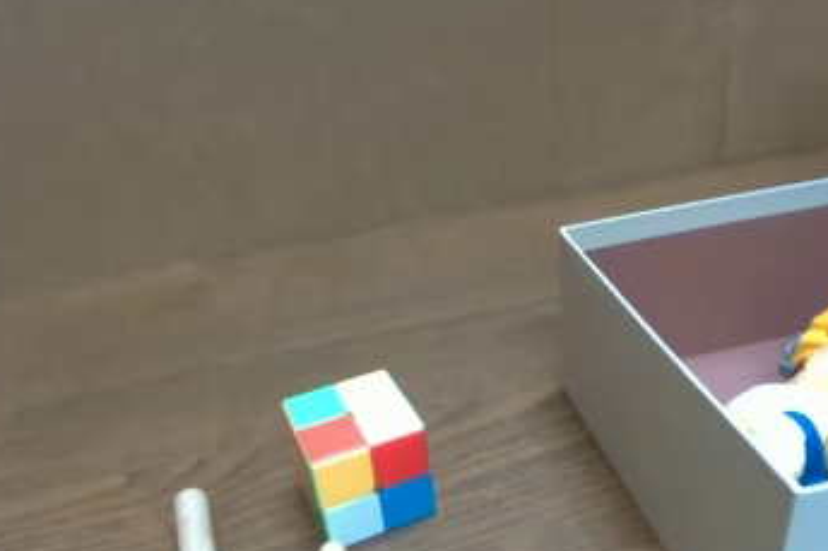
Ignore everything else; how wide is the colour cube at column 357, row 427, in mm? 51 millimeters
